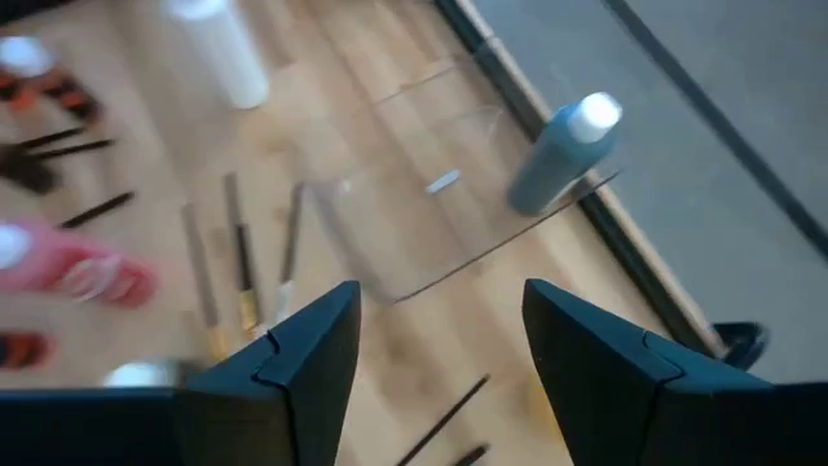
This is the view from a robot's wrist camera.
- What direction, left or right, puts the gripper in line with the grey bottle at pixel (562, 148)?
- right
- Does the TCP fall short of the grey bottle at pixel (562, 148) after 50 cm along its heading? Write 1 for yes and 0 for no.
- 0
